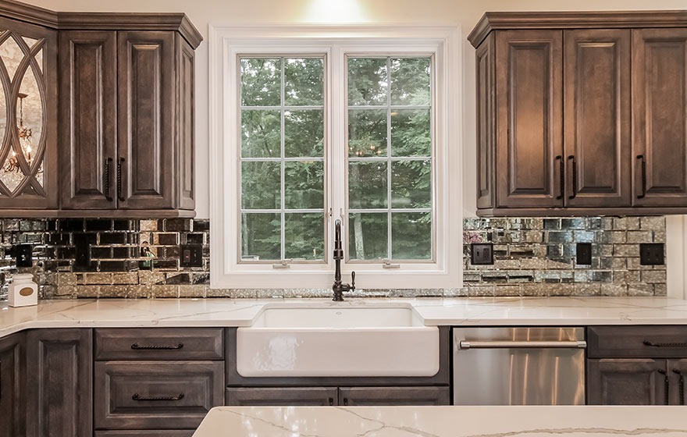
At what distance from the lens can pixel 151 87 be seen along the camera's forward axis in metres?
2.37

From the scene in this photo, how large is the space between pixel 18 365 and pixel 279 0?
2208mm

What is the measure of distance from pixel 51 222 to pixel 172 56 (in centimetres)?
116

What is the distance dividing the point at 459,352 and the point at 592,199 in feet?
3.32

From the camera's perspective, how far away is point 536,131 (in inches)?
94.5

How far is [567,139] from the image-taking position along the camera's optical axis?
239 centimetres

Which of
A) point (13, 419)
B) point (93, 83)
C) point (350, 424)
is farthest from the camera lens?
point (93, 83)

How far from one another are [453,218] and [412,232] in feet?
0.84

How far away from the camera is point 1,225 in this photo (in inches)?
99.8

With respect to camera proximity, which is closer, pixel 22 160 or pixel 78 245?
pixel 22 160

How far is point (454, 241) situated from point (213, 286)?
1370 mm

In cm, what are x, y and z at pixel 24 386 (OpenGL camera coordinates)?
(-133, -70, -205)

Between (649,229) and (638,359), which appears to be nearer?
(638,359)

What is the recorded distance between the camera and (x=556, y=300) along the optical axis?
8.46 ft

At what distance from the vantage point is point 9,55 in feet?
7.38

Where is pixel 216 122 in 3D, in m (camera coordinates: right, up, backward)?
(-0.71, 0.53, -2.74)

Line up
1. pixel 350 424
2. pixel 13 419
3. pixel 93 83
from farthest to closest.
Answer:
pixel 93 83 > pixel 13 419 > pixel 350 424

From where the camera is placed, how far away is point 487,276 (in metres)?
2.74

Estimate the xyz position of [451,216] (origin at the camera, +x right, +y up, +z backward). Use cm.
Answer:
(60, 1, -274)

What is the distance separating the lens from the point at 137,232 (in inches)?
107

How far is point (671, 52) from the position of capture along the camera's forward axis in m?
2.39

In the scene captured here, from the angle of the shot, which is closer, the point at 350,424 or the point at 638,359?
the point at 350,424

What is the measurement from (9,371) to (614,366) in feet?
8.25
